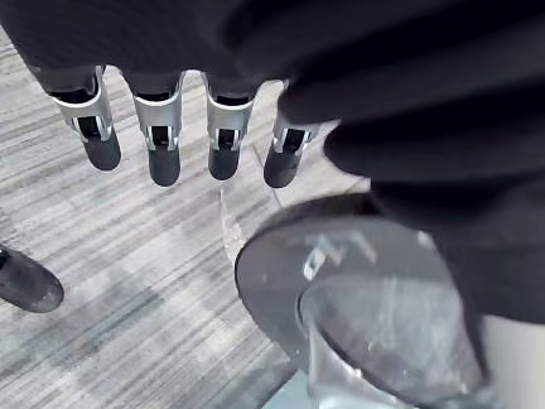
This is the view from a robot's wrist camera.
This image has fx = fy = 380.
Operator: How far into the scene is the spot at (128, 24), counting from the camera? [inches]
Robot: 2.8 inches
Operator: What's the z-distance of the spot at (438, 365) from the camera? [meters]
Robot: 0.192 meters
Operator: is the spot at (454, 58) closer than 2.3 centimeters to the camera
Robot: no
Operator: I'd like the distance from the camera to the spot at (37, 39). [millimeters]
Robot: 78 millimeters
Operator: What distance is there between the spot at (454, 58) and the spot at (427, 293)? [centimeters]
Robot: 14.5 centimeters
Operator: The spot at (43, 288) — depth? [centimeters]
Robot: 50.3 centimeters
